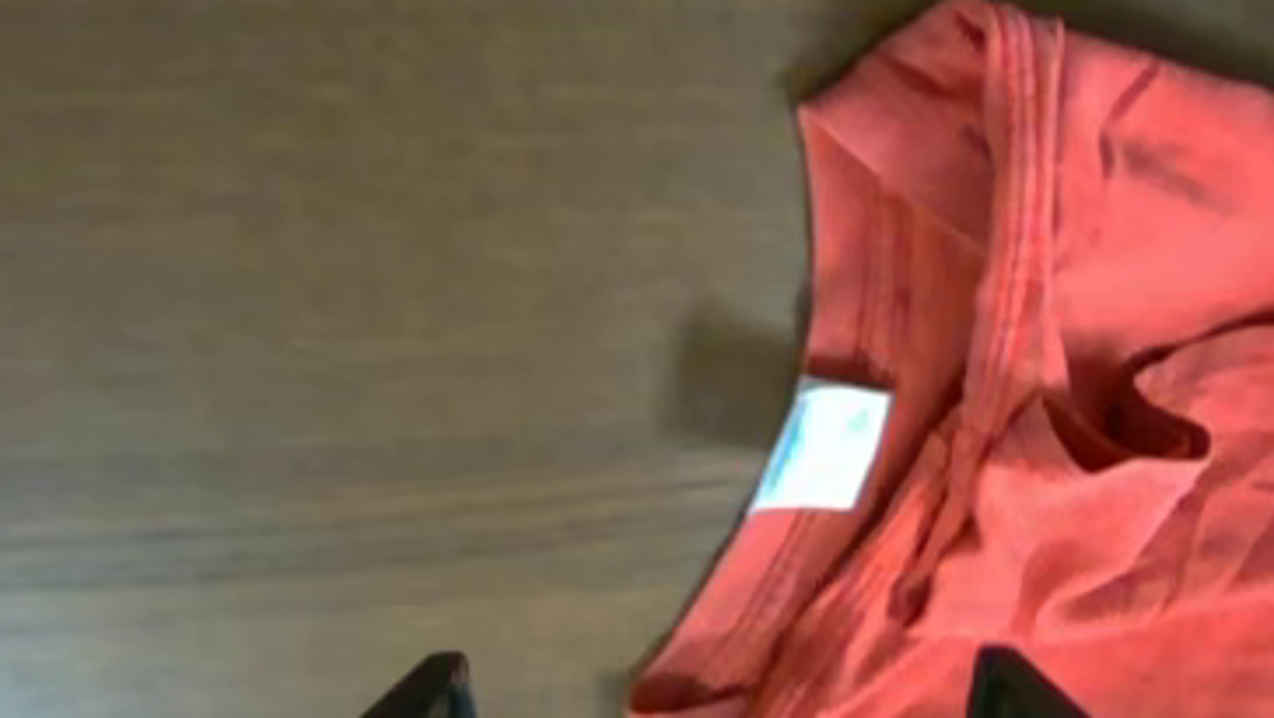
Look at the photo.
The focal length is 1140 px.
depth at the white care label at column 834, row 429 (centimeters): 28.9
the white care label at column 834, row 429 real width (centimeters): 2.5
